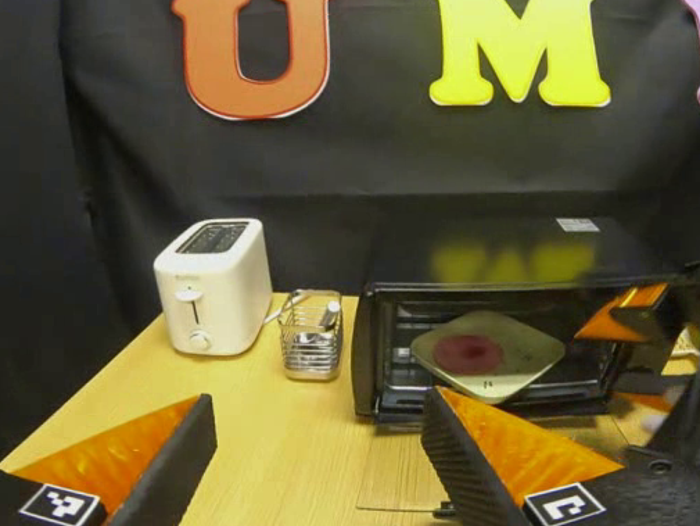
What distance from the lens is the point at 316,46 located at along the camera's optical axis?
2.064ft

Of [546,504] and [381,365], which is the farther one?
[381,365]

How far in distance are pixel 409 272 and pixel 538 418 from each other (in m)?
0.230

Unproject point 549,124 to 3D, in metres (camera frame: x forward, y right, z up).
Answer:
(0.641, 0.332, 0.248)

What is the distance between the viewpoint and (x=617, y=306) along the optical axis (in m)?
0.325

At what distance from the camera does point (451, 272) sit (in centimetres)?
38.6

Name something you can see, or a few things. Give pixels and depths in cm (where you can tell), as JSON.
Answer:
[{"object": "white toaster", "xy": [212, 285], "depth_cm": 51.1}, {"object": "pale plate", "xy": [484, 354], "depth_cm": 46.8}, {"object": "black electric oven", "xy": [509, 260], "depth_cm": 40.3}, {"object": "small wire basket", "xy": [311, 333]}]

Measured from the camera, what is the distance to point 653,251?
0.390 m

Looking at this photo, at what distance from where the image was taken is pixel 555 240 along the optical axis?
44.2 centimetres

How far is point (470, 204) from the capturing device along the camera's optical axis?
27.64 inches

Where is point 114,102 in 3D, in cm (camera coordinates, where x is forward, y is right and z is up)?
(65.7, -42.0, 31.6)

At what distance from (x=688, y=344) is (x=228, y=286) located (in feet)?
2.005

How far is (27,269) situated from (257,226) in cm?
41.9

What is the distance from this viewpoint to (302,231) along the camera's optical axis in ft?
2.439

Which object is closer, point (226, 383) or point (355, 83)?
point (226, 383)

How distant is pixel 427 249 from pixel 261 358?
26.8 centimetres

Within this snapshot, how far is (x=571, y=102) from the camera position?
627mm

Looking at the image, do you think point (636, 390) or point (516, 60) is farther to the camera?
point (516, 60)
